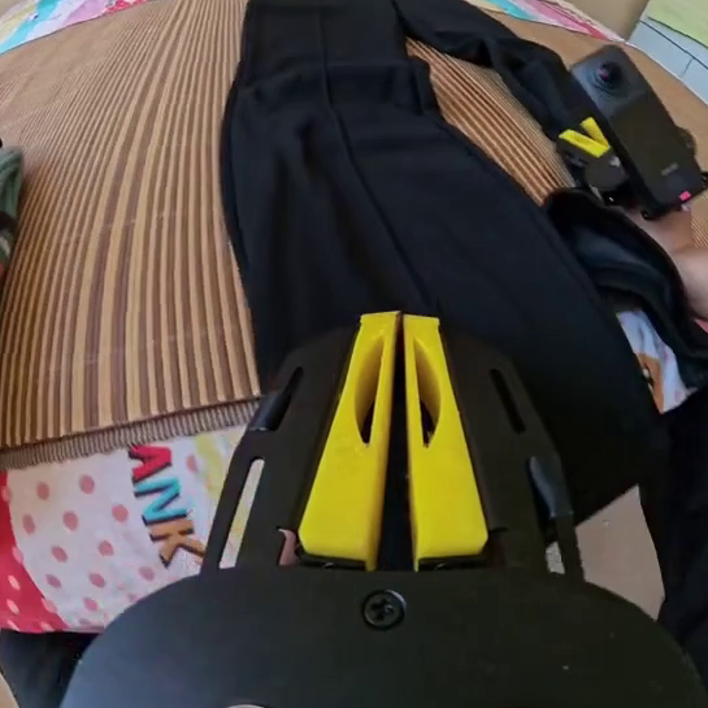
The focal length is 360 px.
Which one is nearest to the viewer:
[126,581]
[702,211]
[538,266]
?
[126,581]

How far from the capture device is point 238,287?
0.222m

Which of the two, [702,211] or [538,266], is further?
[702,211]

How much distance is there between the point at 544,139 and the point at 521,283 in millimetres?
249

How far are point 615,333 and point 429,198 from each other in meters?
0.165

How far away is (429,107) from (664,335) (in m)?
0.306

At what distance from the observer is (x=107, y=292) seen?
21.3 centimetres

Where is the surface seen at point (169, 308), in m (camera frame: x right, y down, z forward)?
(-0.114, -0.026, 0.212)

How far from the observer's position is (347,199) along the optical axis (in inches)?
9.64

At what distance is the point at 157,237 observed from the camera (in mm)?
237

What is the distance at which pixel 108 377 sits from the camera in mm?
189

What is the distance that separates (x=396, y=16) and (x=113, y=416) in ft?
1.997

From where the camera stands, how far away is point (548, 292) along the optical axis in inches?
8.56

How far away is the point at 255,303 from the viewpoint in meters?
0.206

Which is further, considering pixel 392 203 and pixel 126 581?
pixel 392 203

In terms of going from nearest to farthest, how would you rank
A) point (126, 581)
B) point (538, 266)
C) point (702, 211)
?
point (126, 581) → point (538, 266) → point (702, 211)

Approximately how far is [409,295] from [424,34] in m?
0.479

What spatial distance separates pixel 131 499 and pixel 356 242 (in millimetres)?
199

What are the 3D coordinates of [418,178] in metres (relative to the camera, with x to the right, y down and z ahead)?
(0.048, -0.135, 0.260)

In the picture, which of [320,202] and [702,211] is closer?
[320,202]

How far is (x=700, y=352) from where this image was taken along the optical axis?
0.701ft

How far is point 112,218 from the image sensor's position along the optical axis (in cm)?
24.2

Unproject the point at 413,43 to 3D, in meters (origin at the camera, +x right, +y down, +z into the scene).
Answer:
(0.074, -0.455, 0.415)
